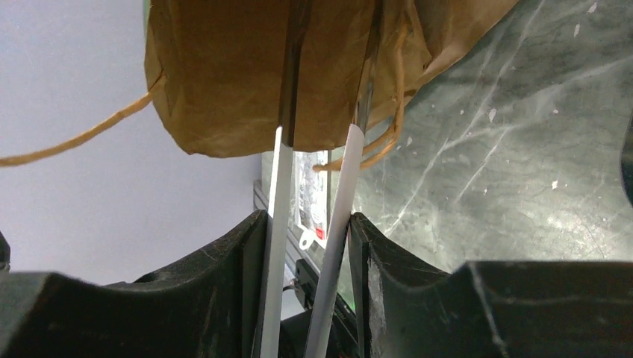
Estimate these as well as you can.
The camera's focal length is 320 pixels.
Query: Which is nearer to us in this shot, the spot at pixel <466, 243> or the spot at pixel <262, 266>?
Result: I'd say the spot at pixel <262, 266>.
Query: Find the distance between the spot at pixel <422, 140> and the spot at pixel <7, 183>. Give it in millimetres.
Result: About 498 mm.
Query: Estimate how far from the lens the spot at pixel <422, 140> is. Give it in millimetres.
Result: Somewhere near 229 mm.
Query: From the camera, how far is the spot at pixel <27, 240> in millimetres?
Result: About 441 mm from the camera.
